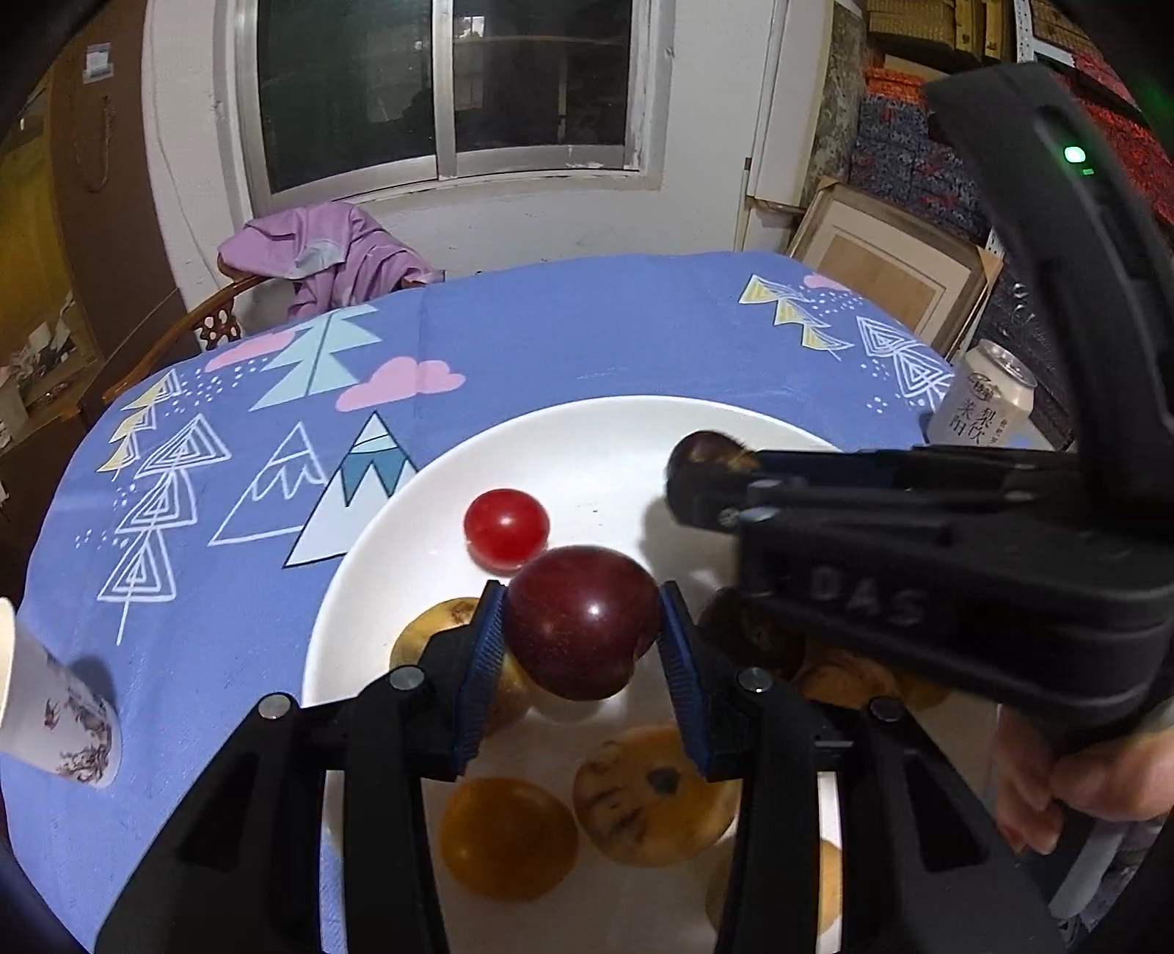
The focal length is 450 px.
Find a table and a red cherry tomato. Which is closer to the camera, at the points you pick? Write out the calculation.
Table: at (587, 330), depth: about 32.4 cm
Red cherry tomato: at (505, 529), depth: about 16.3 cm
Comparison: 16.3 < 32.4
Answer: red cherry tomato
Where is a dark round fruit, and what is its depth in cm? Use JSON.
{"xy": [709, 450], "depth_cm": 15.3}
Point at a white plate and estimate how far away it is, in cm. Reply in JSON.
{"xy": [412, 529], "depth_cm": 16.6}
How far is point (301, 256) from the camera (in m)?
0.681
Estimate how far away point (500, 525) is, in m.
0.163
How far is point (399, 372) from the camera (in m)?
0.284
